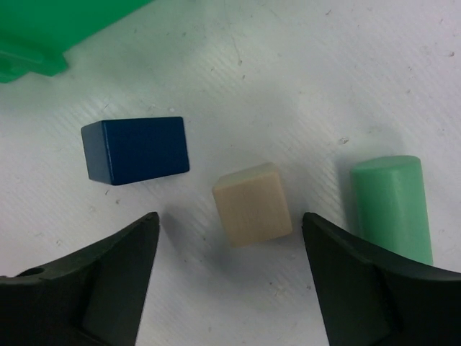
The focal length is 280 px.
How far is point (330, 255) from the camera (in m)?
0.108
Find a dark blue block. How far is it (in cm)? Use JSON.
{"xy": [136, 150], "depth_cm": 13.6}
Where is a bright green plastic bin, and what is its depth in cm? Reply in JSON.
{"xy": [44, 29], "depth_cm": 12.4}
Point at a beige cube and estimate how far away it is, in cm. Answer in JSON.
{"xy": [253, 205], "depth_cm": 12.4}
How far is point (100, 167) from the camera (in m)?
0.137
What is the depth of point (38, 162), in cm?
15.9
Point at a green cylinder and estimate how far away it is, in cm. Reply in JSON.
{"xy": [392, 206], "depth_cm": 12.0}
